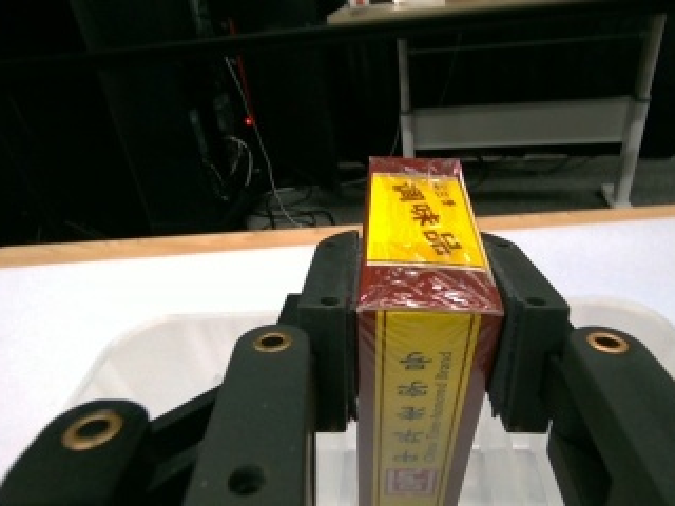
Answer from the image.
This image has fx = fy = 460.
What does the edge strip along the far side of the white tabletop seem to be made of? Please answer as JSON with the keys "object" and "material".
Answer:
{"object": "tabletop edge strip", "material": "wood or wood-look material"}
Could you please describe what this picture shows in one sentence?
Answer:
A black gripper holds a plastic-wrapped dark red and yellow box with Chinese writing above a translucent container on a white table, with a dark area, cables and another table in the background.
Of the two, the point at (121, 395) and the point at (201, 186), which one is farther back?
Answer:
the point at (201, 186)
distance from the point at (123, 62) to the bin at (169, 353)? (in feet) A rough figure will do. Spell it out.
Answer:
four feet
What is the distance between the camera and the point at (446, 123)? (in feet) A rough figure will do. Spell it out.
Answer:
five feet
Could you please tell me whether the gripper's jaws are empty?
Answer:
No, they're holding a box.
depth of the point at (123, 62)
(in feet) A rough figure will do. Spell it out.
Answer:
four feet
